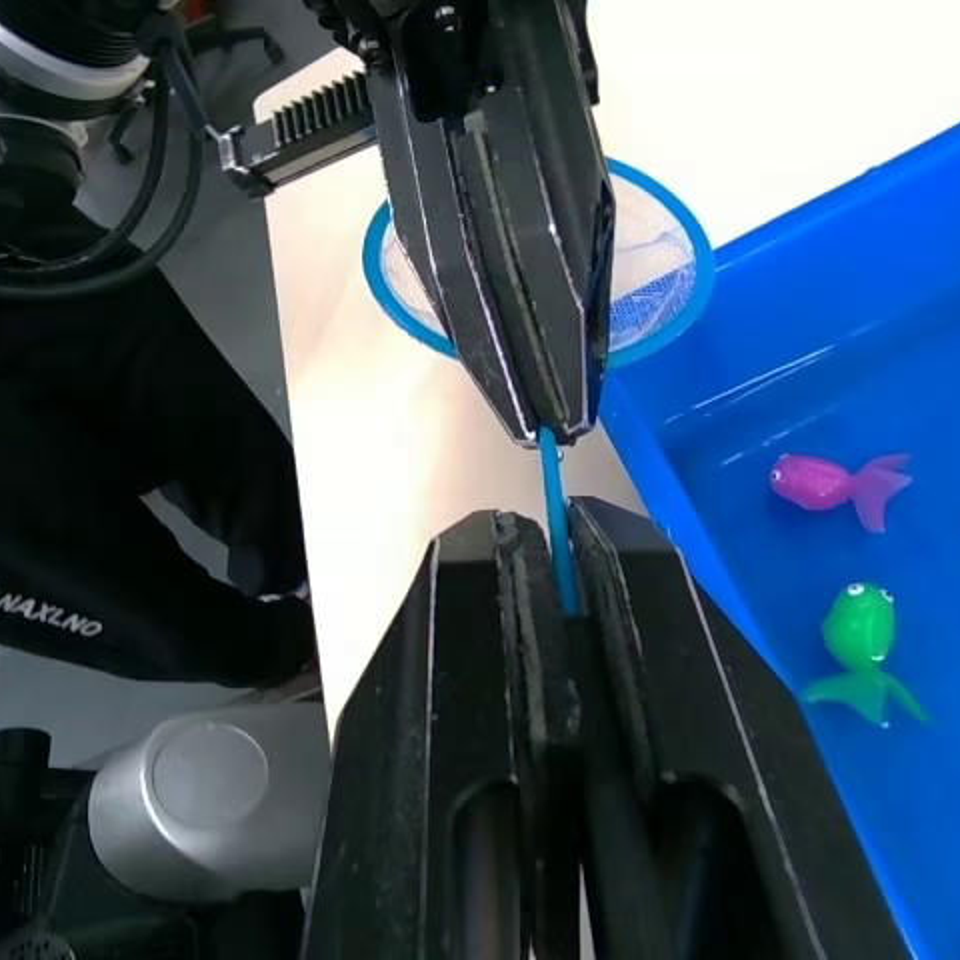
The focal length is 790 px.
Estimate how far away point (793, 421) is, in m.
0.267
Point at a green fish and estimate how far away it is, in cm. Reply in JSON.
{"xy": [861, 619], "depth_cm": 20.9}
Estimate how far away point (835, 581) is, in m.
0.234
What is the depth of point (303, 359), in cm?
43.5
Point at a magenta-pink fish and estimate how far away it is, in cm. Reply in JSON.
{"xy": [809, 481], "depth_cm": 23.9}
